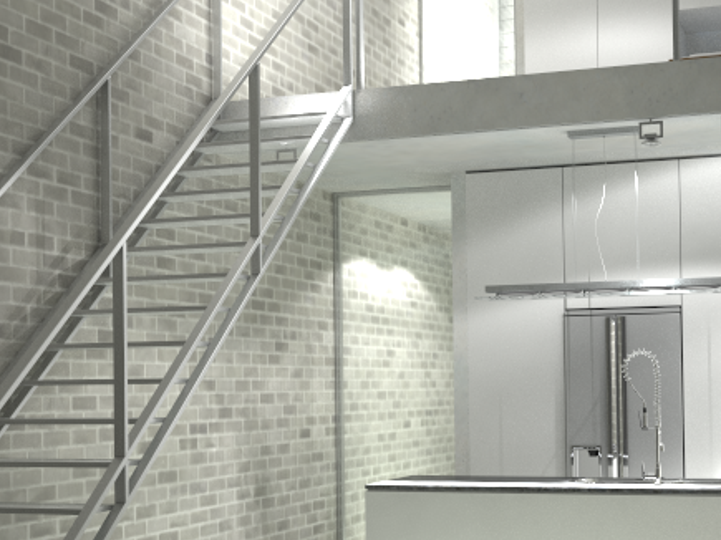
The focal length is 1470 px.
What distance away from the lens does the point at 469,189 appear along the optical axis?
10114 mm

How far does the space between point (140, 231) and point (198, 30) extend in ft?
5.09

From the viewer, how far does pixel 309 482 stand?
1043 cm

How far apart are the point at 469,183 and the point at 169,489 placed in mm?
3154

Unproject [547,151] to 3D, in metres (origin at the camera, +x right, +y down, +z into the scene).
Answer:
(1.18, -0.74, 9.38)

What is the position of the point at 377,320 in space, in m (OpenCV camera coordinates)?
(0.12, 0.38, 10.95)

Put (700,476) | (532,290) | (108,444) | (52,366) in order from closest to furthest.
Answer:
1. (52,366)
2. (108,444)
3. (532,290)
4. (700,476)

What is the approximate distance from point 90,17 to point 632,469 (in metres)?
4.52

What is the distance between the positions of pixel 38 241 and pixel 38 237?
0.02 meters

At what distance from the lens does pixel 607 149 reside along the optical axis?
9.36 meters

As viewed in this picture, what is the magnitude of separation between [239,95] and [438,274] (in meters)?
2.19

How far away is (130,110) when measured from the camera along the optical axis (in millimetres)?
8105

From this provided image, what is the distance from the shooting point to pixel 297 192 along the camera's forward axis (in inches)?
317

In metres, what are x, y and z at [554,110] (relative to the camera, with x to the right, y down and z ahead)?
(1.09, -0.90, 8.43)

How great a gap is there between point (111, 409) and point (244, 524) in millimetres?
1900

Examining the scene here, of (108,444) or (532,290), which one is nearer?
(108,444)

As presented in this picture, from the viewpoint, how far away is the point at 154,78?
27.6 ft

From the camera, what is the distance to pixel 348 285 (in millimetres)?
11046

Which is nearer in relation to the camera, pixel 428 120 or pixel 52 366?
pixel 52 366

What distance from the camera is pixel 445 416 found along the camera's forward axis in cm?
1073

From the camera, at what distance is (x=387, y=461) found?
10851 mm

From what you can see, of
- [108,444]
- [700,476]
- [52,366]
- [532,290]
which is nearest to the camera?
[52,366]
